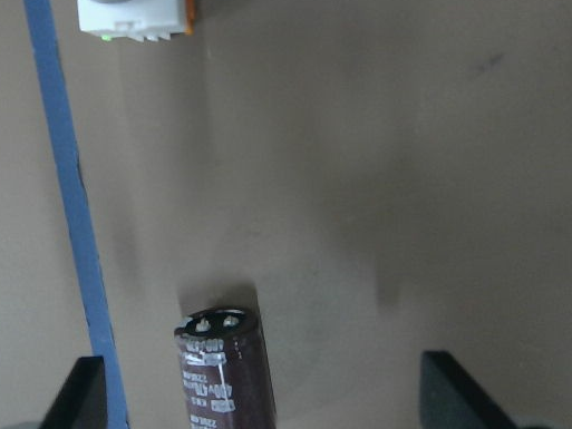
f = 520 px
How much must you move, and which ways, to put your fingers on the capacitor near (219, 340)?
0.5 inches to the left, 0.2 inches up, 0.3 inches forward
